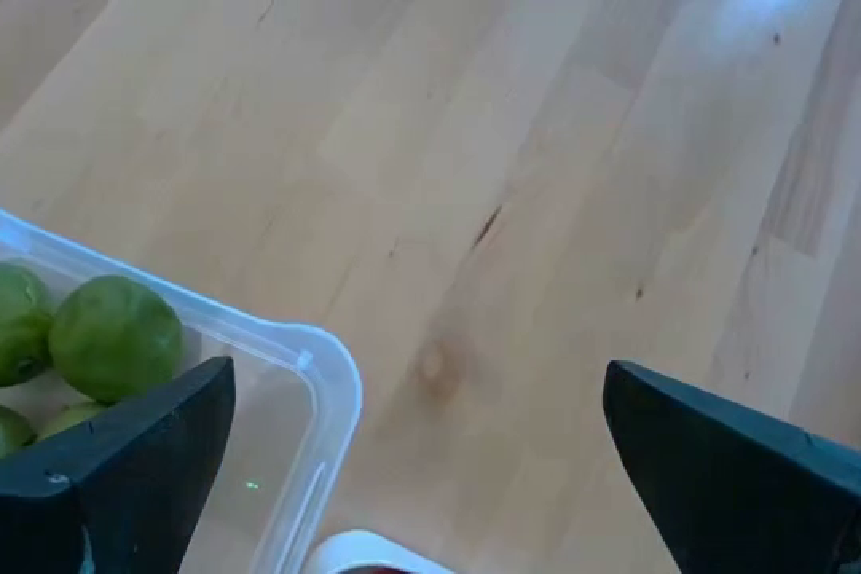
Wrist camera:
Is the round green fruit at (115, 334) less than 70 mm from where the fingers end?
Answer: no
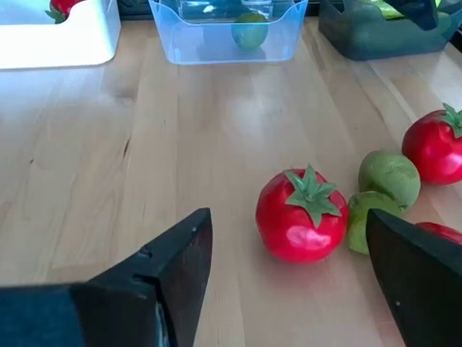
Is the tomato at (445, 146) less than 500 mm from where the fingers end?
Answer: yes
